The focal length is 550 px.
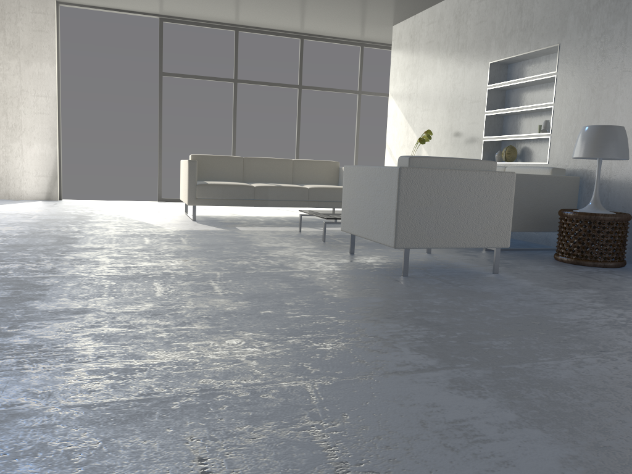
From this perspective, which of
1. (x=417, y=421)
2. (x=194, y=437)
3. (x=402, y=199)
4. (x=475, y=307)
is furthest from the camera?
(x=402, y=199)

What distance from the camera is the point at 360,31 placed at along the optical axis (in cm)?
769

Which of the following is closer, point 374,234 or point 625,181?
point 374,234

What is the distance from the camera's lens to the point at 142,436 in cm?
113

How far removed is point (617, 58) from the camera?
3.98 meters

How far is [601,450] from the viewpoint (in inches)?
45.7

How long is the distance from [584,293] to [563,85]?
2400 mm

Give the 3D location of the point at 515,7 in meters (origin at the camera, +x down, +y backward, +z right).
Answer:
(-2.11, -5.03, 1.83)

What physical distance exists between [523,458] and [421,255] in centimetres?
269

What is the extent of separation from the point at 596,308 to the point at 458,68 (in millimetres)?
4071

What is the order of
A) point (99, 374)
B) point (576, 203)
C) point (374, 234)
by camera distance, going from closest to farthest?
point (99, 374) < point (374, 234) < point (576, 203)

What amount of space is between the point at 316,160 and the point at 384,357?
4.77 metres

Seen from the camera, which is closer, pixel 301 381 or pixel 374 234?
pixel 301 381

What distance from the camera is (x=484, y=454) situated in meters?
1.12

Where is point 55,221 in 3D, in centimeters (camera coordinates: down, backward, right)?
(-14, -483, -230)

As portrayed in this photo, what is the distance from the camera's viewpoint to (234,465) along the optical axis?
1.04 m

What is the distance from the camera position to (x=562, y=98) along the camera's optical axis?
449 cm

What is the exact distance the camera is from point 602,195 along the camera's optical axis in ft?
13.5

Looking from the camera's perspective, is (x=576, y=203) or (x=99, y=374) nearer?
(x=99, y=374)

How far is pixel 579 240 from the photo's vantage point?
13.1ft

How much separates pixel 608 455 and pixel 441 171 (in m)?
2.00

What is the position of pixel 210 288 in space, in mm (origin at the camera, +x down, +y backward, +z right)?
(235, -2500, -483)

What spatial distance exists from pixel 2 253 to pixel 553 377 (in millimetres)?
2966
